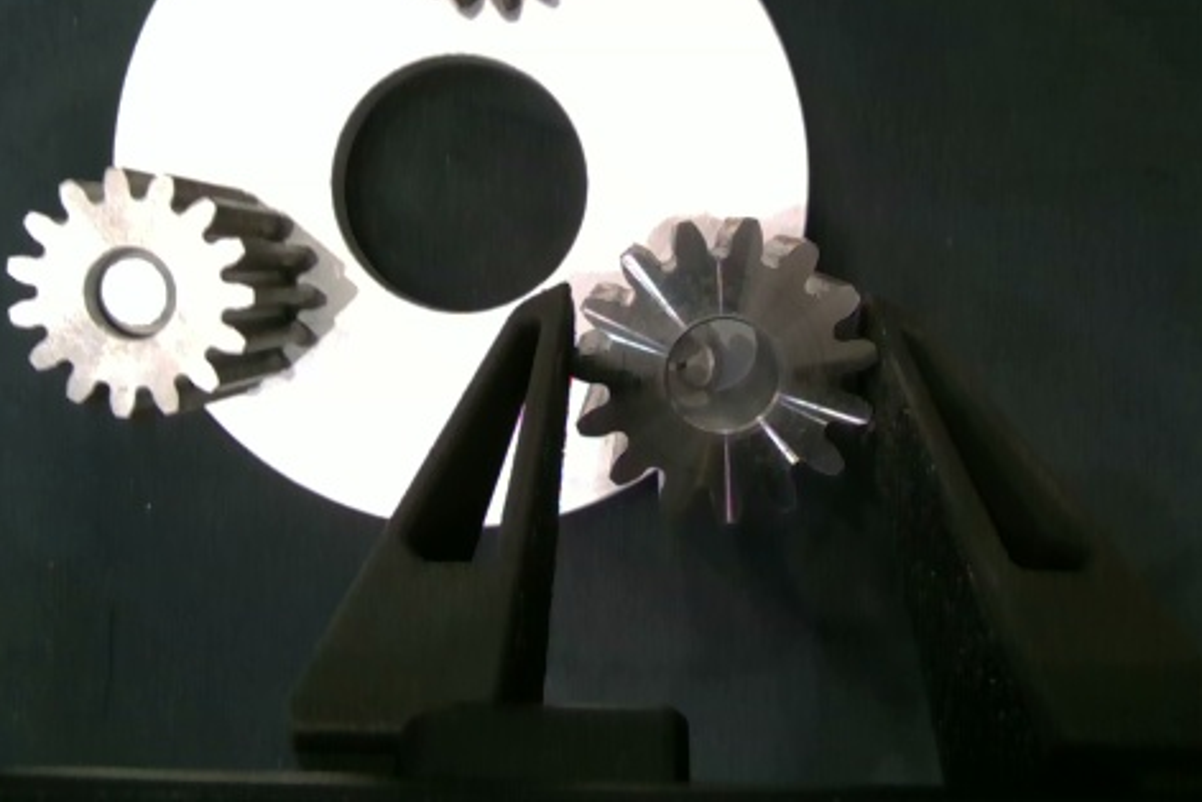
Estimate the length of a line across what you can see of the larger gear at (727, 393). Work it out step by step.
Real span: about 4.2 cm
Edge pixels: (727, 220), (727, 522)
Apparent span = 522 - 220 = 302 px
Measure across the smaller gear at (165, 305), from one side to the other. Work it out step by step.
Real span: about 4.0 cm
Edge pixels: (159, 177), (171, 412)
Apparent span = sqrt((171 - 159)^2 + (412 - 177)^2) = 235 px
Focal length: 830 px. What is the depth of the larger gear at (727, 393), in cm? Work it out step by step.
Depth = focal length * real span / apparent span = 830 * 4.2 / 302 = 11.5 cm
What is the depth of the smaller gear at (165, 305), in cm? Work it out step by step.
Depth = focal length * real span / apparent span = 830 * 4.0 / 235 = 14.1 cm
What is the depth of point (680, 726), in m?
0.061
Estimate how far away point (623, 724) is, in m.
0.060
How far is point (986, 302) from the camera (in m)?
0.176
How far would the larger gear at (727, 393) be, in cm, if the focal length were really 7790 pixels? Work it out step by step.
Depth = focal length * real span / apparent span = 7790 * 4.2 / 302 = 108.3 cm
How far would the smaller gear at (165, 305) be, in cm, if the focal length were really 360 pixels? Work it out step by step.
Depth = focal length * real span / apparent span = 360 * 4.0 / 235 = 6.1 cm
